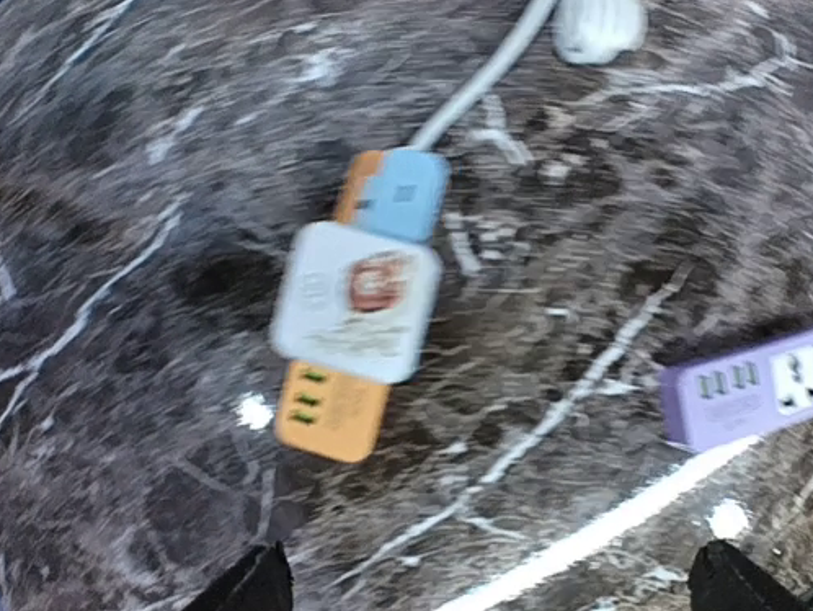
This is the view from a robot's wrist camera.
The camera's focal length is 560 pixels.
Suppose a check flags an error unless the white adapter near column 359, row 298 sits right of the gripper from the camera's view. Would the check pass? no
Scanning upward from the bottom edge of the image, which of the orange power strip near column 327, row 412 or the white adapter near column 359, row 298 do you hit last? the white adapter
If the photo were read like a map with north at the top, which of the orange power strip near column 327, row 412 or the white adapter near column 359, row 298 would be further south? the orange power strip
